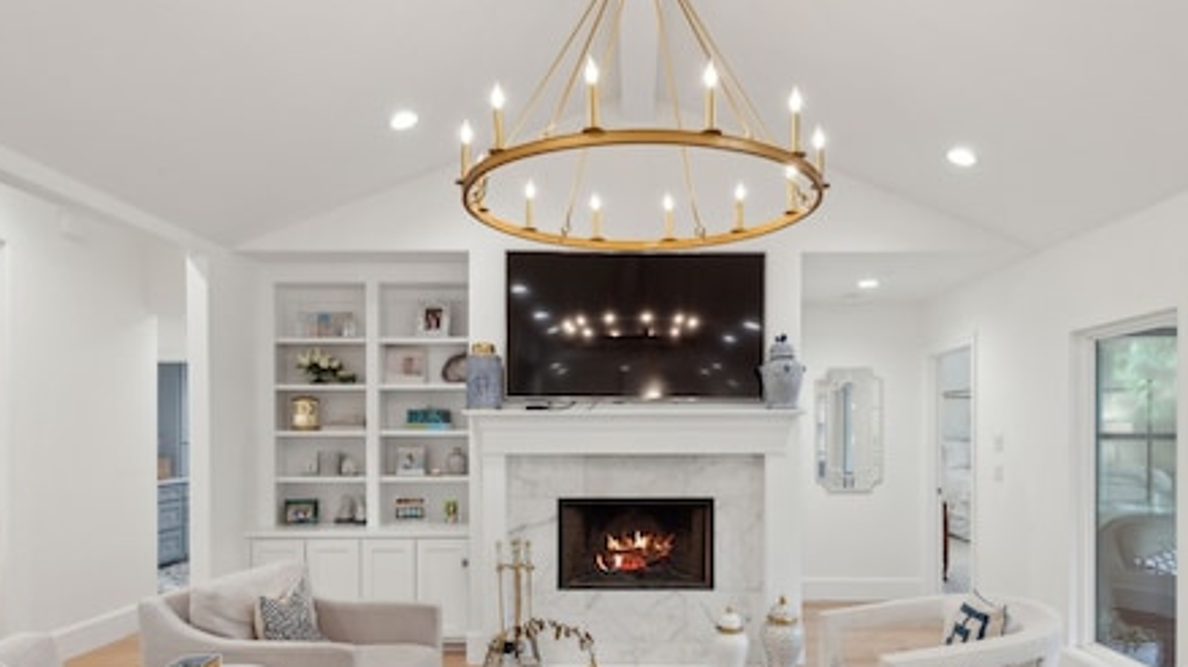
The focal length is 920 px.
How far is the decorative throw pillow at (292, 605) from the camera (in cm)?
357.2
